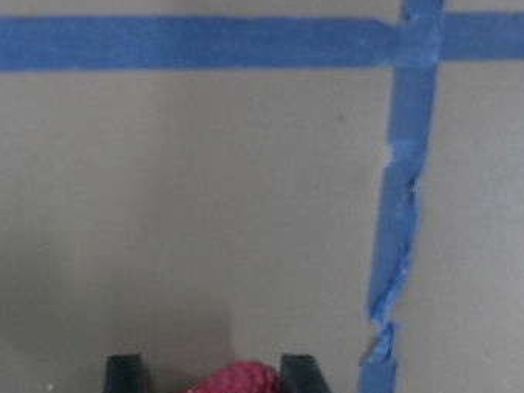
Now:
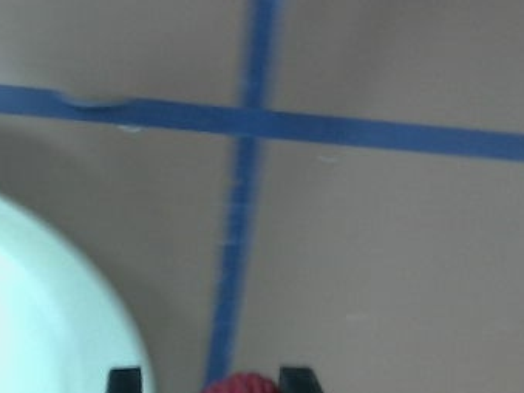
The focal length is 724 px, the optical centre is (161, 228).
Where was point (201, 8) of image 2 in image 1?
out of view
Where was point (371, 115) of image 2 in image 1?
out of view
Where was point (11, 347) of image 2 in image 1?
out of view
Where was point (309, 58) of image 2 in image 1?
out of view
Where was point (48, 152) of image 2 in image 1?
out of view
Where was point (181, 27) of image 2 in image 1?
out of view
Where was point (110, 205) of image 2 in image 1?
out of view
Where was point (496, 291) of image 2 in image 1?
out of view
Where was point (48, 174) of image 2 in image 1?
out of view
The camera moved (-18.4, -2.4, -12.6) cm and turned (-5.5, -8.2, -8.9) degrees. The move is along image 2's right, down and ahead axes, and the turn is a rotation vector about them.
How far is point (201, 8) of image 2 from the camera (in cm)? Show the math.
Same point in image 1: out of view, so can't triangulate
Depth by eye ≈ 23.1 cm
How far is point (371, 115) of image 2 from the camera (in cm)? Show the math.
Same point in image 1: out of view, so can't triangulate
Depth by eye ≈ 24.6 cm
